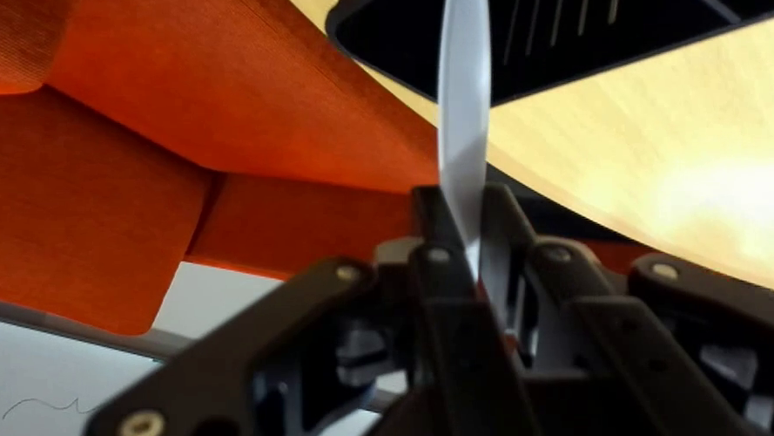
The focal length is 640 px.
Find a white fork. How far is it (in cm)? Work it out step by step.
Location: (464, 70)
Edges: (438, 114), (489, 116)
Size in the image = sqrt((489 - 438)^2 + (116 - 114)^2) = 51 px
Real size ≈ 1.2 cm
Depth = focal length * real size / size in the image = 640 * 1.2 / 51 = 15.1 cm
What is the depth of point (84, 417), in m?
2.069
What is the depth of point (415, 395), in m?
0.092
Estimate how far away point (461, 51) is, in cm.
14.8
